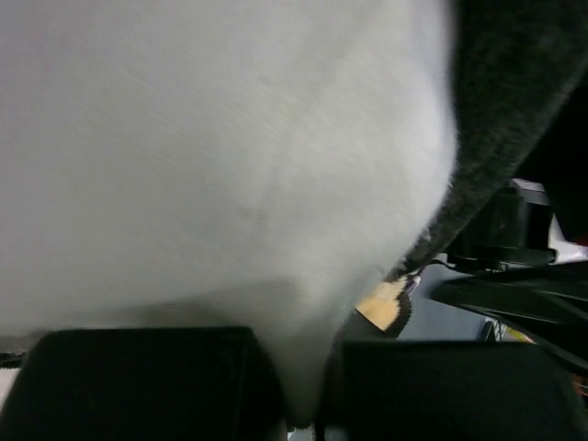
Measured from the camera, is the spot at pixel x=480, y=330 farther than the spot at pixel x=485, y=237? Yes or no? yes
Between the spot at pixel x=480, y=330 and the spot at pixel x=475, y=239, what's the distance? 52.1 cm
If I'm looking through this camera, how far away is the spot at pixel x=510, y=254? 30.7 cm
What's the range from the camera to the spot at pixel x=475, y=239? 31.8 cm
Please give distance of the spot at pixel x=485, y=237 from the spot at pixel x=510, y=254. 2.4 cm
